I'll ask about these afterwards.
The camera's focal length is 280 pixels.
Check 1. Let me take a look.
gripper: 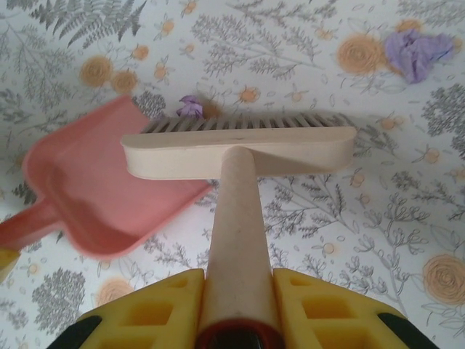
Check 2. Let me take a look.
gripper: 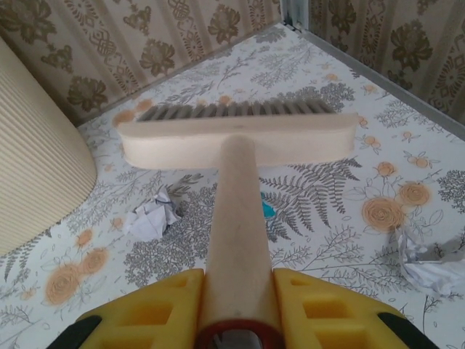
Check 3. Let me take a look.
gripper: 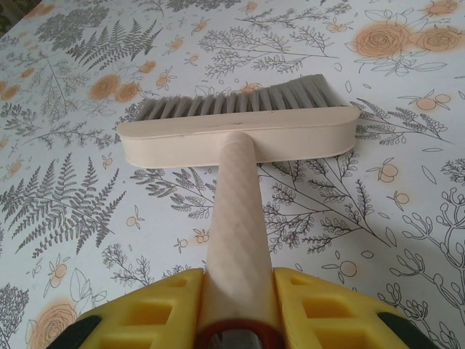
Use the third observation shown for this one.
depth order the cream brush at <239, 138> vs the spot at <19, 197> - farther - The spot at <19, 197>.
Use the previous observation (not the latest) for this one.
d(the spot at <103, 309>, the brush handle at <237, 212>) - 5.4 cm.
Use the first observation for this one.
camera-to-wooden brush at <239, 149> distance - 16.8 cm.
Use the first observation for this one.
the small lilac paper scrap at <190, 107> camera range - 29.0 cm.
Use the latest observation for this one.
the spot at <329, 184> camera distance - 19.0 cm.
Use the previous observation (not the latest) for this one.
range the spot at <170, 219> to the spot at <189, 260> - 5.1 cm.
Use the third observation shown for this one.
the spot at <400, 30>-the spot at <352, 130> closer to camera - The spot at <352, 130>.
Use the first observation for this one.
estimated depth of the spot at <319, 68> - 28.9 cm.
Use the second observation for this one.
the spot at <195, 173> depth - 37.7 cm.
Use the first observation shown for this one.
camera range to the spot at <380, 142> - 26.4 cm.
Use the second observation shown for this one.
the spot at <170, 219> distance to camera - 32.1 cm.
